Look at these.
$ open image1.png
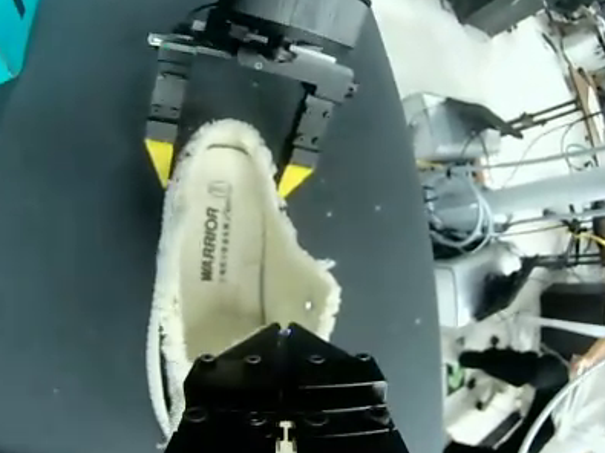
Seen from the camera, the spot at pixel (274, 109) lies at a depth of 27 centimetres.
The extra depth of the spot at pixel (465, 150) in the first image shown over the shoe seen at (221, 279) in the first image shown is 84 centimetres.
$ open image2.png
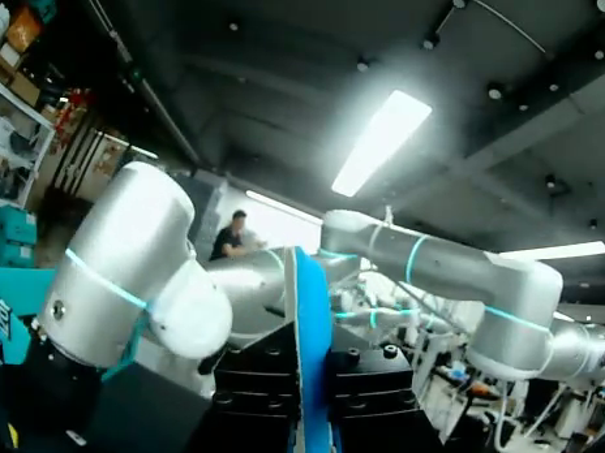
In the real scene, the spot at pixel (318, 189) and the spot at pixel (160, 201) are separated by 450 centimetres, point to point.
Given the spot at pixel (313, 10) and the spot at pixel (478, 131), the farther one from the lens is the spot at pixel (478, 131).
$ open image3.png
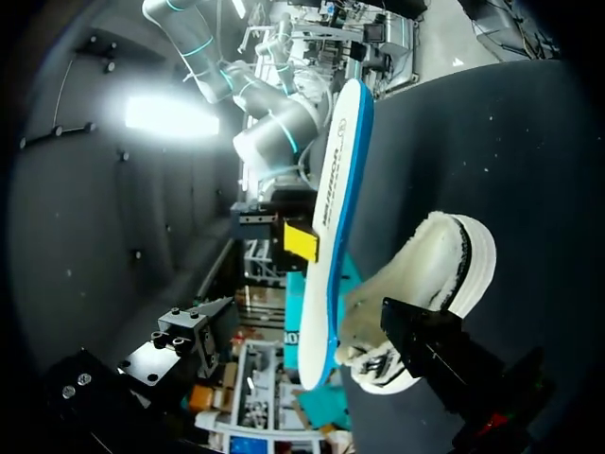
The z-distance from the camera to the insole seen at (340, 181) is 10 centimetres.
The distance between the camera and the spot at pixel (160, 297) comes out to 274 centimetres.
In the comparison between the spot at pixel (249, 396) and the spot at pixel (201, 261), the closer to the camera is the spot at pixel (249, 396).
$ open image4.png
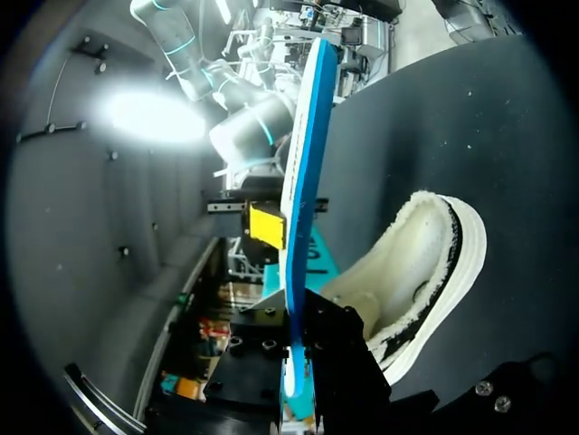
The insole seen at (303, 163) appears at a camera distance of 7 centimetres.
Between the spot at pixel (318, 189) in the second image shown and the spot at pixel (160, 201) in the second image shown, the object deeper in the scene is the spot at pixel (318, 189) in the second image shown.
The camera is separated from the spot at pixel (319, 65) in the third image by 298 centimetres.
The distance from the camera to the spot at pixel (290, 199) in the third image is 24 centimetres.
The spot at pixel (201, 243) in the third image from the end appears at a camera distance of 213 centimetres.
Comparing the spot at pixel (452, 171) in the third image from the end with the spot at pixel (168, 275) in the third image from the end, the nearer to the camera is the spot at pixel (168, 275) in the third image from the end.
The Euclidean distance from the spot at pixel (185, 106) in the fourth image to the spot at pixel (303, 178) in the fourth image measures 477 centimetres.
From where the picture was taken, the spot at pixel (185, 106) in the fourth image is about 320 centimetres away.
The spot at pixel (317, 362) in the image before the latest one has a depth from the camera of 12 centimetres.
